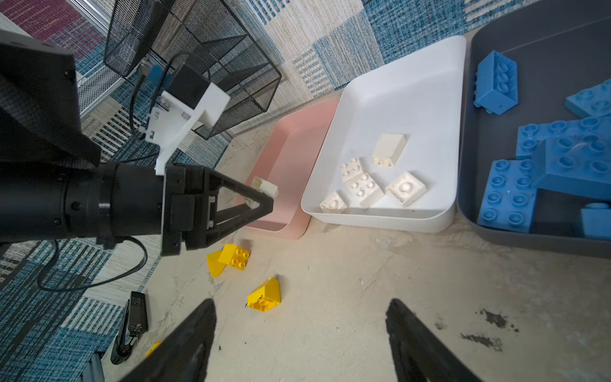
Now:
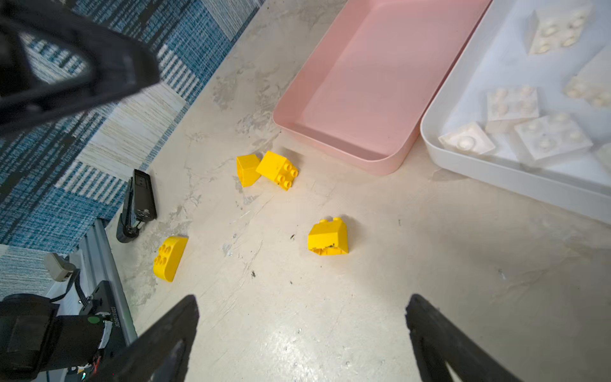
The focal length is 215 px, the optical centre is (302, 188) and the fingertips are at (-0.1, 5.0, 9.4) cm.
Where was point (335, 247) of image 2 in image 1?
[267, 298]
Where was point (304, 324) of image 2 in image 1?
[254, 374]
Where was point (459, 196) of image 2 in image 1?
[337, 239]
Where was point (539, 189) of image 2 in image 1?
[370, 221]
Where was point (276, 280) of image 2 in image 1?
[235, 346]
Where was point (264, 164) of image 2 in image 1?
[223, 254]
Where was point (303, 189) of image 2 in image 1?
[253, 265]
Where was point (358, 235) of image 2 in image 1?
[286, 286]
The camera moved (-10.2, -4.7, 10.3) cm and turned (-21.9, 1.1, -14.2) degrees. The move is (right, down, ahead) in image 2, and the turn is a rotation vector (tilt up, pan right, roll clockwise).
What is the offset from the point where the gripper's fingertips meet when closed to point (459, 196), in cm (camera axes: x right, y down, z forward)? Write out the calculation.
Same point in image 1: (337, 239)
Lens distortion: small
Corrected for the turn = (337, 239) rotated by (21.9, -1.1, 14.2) degrees = (329, 163)
Shift in x = 329 − 459 = -130 px
Pixels from centre = 329 − 302 = 27 px
Depth = (focal length × move right − pixels from centre × move ahead) / shift = (215 × (-10.2) − 27 × 10.3) / (-130) = (-2193 − 278.1) / (-130) = -2471.1 / (-130) = 19.0 cm
Right of the camera = (x − centre x) × depth / focal length = (459 − 302) × 19.0 / 215 = 13.9 cm
Down from the camera = (y − centre y) × depth / focal length = (196 − 188) × 19.0 / 215 = 0.7 cm
Offset = (right, down, depth) − fingertips = (13.9, 0.7, 19.0) − (-0.1, 5.0, 9.4) = (14.0, -4.3, 9.6) cm
Between the fingers? no
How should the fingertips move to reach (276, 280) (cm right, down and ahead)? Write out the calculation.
Same point in image 1: (235, 346)
Lens distortion: small
Corrected for the turn = (235, 346) rotated by (21.9, -1.1, 14.2) degrees = (219, 227)
Shift in x = 219 − 276 = -57 px
Pixels from centre = 219 − 302 = -83 px
Depth = (focal length × move right − pixels from centre × move ahead) / shift = (215 × (-10.2) − (-83) × 10.3) / (-57) = (-2193 − (-854.9)) / (-57) = -1338.1 / (-57) = 23.5 cm
Right of the camera ≈ -2.8 cm
Down from the camera ≈ 9.4 cm
Offset = (right, down, depth) − fingertips = (-2.8, 9.4, 23.5) − (-0.1, 5.0, 9.4) = (-2.7, 4.4, 14.1) cm
Between the fingers? no
